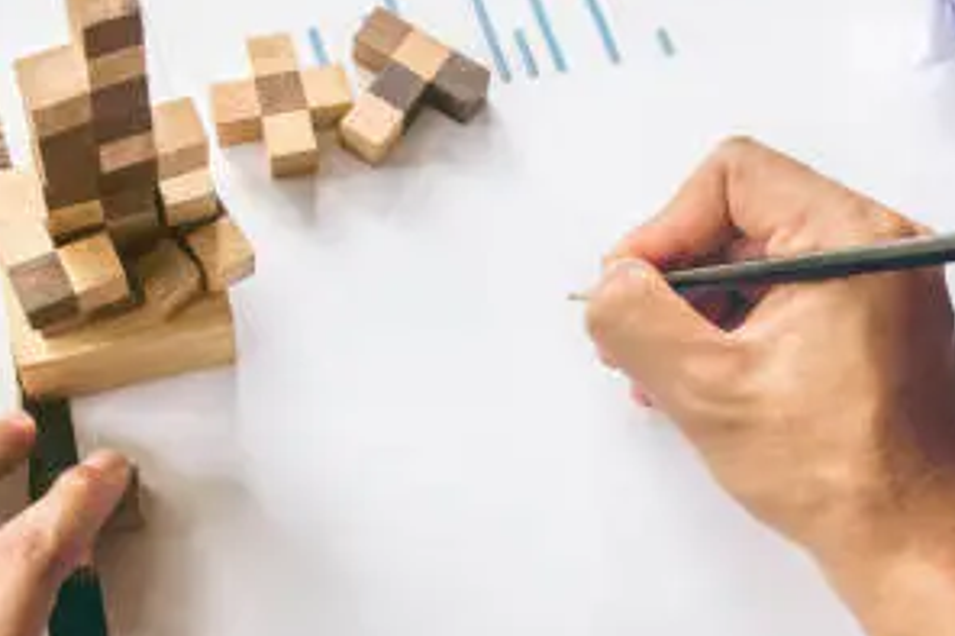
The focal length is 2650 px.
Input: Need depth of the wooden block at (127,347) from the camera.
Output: The camera is 68.6cm from the wooden block at (127,347).
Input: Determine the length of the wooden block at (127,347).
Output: About 5.6cm.
